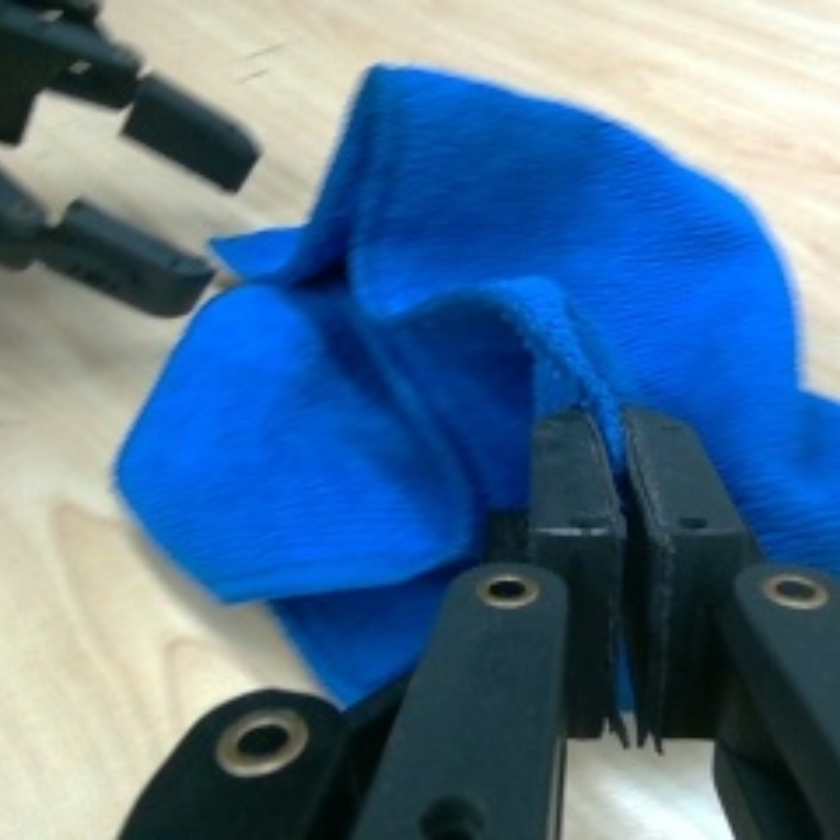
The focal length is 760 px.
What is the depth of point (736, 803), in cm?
6.8
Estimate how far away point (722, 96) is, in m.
0.337
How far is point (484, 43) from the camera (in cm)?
37.8
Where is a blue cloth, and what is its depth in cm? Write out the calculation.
Position in the image: (344, 495)
Edge pixels: (316, 667), (736, 198)
Size in pixels = sqrt((736 - 316)^2 + (667 - 198)^2) = 630 px
Physical size ≈ 14.4 cm
Distance from the camera = focal length * physical size / size in pixels = 760 * 14.4 / 630 = 17.4 cm
